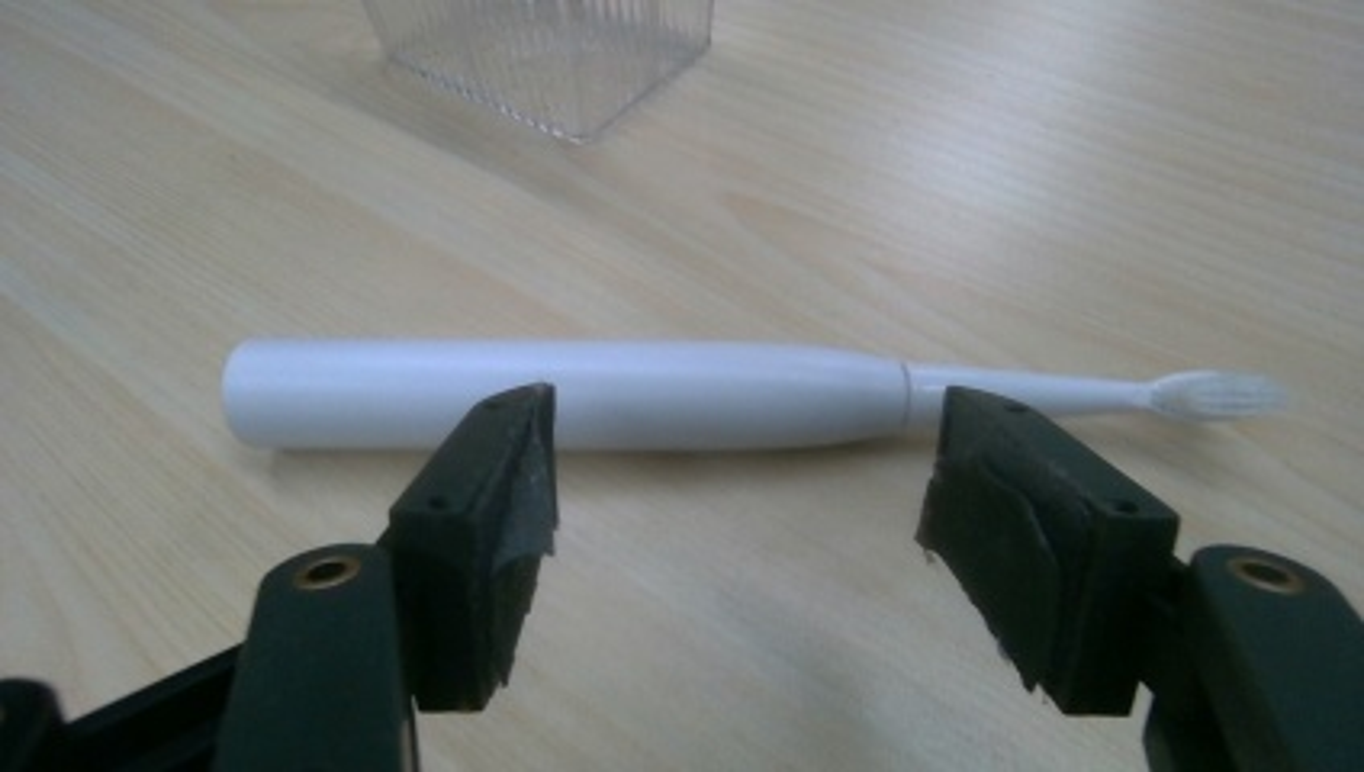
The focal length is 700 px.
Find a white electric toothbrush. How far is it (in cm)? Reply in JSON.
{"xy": [645, 394], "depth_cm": 15.1}
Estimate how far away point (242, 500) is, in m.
0.160
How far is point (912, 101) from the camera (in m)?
0.242
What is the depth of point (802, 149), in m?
0.227
